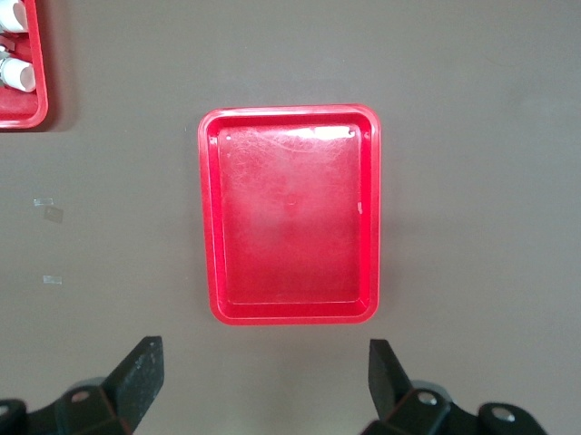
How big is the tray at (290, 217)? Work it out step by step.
Real size ≈ 33.3 cm
Edge pixels: (288, 107), (291, 323)
Size in the image = √((291 - 288)² + (323 - 107)²) = 216 px
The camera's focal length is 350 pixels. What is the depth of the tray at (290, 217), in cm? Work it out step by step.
Distance from the camera = focal length × real size / size in the image = 350 × 33.3 / 216 = 54.0 cm
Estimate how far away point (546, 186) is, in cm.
54.1
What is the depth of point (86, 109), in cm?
54.0
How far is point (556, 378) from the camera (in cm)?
59.3
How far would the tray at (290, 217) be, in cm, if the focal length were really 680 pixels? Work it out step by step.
Distance from the camera = focal length × real size / size in the image = 680 × 33.3 / 216 = 104.8 cm
